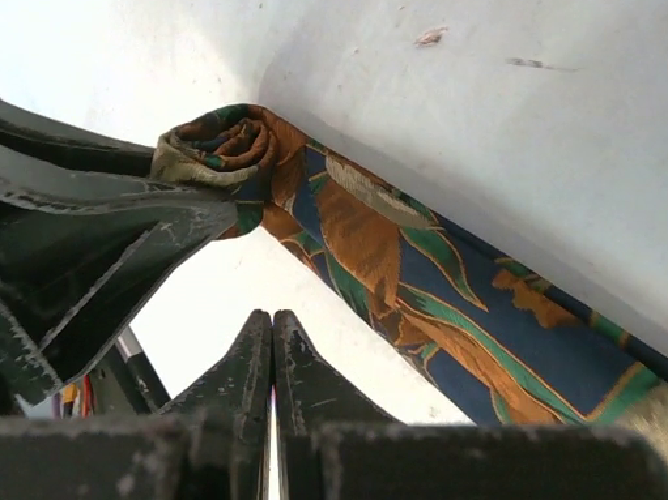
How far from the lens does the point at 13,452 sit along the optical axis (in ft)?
0.10

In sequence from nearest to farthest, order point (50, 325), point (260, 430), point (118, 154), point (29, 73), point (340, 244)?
point (260, 430) < point (50, 325) < point (118, 154) < point (340, 244) < point (29, 73)

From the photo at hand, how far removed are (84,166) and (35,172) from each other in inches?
1.45

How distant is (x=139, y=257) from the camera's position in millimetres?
162

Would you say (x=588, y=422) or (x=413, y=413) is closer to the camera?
(x=588, y=422)

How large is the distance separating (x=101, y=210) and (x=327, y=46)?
99 millimetres

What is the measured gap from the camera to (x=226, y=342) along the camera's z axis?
0.27 meters

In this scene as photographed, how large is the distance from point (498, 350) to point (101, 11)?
26.0cm

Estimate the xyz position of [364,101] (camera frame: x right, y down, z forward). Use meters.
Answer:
(0.009, -0.048, 0.185)

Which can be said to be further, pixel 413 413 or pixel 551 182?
pixel 413 413

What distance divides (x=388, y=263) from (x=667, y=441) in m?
0.08

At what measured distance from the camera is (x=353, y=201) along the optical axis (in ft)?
0.59

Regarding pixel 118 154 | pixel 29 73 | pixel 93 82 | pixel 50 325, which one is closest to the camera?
pixel 50 325

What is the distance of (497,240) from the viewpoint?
16.5cm

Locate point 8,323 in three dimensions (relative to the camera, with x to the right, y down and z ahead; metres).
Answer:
(-0.073, 0.017, 0.119)

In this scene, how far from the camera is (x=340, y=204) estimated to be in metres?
0.18

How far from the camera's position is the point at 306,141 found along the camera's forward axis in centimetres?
19.6

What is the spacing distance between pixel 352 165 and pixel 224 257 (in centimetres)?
9.5

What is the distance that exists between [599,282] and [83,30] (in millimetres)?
290

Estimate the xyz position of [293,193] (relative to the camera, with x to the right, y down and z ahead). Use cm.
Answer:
(-1.5, -2.0, 20.0)

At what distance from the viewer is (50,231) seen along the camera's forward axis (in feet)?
0.42

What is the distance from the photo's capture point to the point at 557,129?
0.15 metres
